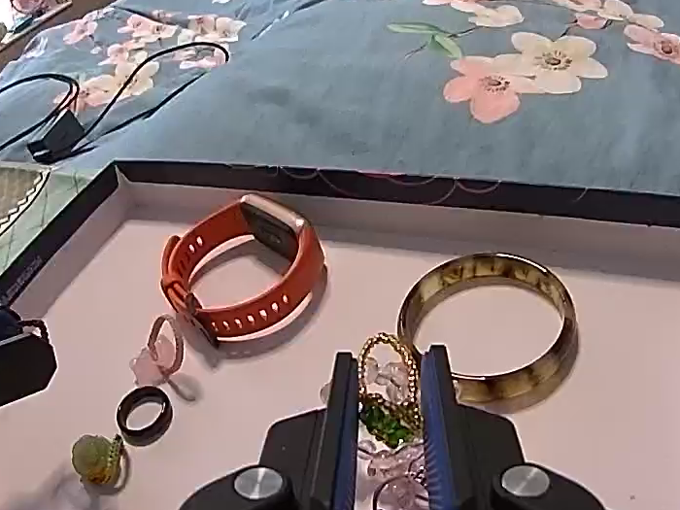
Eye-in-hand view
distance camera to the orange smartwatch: 9 inches
